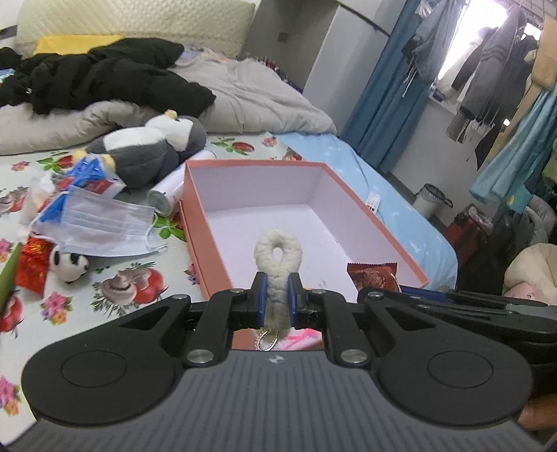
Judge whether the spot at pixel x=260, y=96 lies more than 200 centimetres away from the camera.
nope
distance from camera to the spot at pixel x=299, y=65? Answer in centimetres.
191.4 centimetres
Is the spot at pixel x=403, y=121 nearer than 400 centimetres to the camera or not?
yep
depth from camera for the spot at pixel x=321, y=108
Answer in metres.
2.210 metres
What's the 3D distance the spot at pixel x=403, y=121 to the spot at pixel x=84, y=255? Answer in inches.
97.5 inches
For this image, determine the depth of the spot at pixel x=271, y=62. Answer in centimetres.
195.4 centimetres
